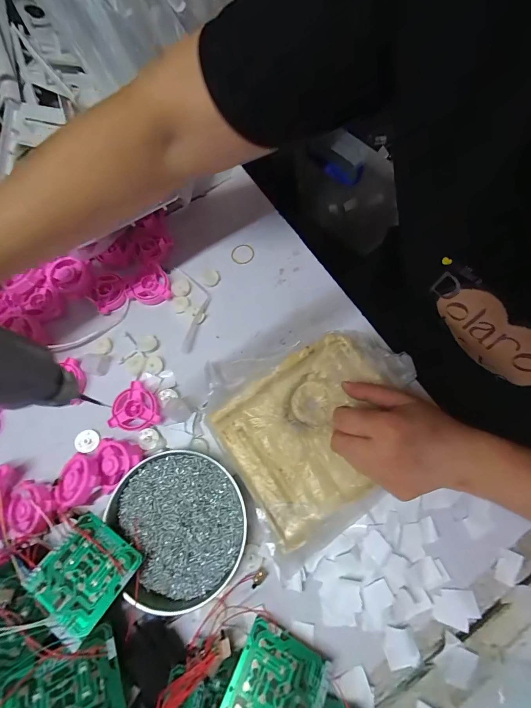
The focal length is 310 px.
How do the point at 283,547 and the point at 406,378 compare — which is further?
the point at 406,378

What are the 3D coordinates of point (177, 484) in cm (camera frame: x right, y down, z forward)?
(-8.9, 13.2, 31.2)

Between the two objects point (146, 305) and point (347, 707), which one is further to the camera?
point (146, 305)

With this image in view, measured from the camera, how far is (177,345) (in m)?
0.38

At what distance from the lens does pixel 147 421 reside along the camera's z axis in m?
0.34

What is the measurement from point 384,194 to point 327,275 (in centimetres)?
45.9

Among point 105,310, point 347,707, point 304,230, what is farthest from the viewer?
point 304,230

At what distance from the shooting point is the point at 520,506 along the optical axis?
26.4cm

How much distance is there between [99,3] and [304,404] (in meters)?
0.43

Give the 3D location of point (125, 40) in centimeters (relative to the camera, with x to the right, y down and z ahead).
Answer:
(-14.3, -32.0, 31.5)

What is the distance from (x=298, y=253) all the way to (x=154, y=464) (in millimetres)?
307

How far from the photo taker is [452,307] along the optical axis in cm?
26.7

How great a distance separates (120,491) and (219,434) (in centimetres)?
11.4

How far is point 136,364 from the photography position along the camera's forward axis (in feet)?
1.21

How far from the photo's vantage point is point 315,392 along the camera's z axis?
0.34 meters

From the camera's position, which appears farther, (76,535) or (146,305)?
(146,305)

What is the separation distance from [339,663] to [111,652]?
197 millimetres

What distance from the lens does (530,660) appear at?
0.27 metres

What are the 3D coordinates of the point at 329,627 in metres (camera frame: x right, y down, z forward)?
(0.059, 0.253, 0.286)

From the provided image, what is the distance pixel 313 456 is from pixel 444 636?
0.630 ft

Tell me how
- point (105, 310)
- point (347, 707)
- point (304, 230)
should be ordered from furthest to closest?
point (304, 230) → point (105, 310) → point (347, 707)

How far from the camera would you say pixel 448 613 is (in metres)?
0.28

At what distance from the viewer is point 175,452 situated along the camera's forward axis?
12.57 inches
